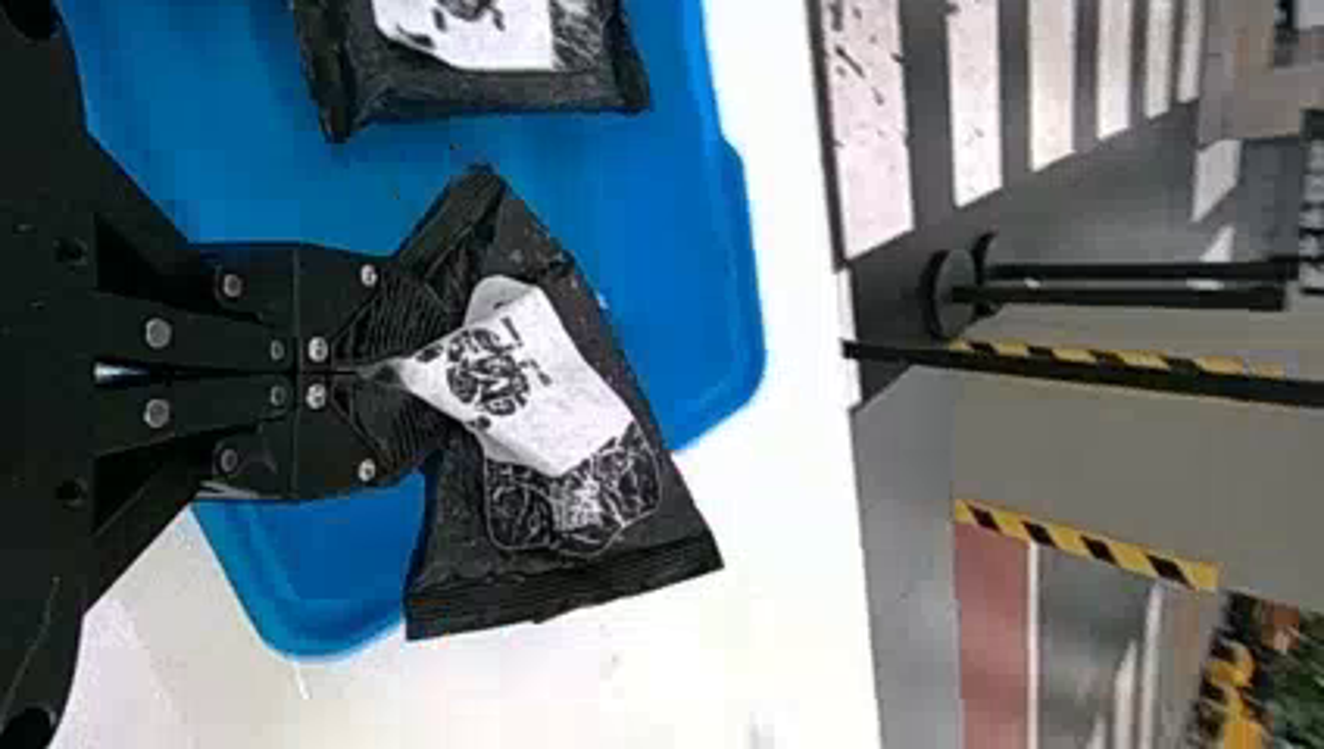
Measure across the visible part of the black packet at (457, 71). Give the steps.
Actual size ~ 13.5 cm
Edge pixels: (304, 71), (644, 71)
Size in the image = 644 - 304 = 340 px
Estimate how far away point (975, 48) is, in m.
2.32
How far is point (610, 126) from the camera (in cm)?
32.1
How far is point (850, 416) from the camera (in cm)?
201.7
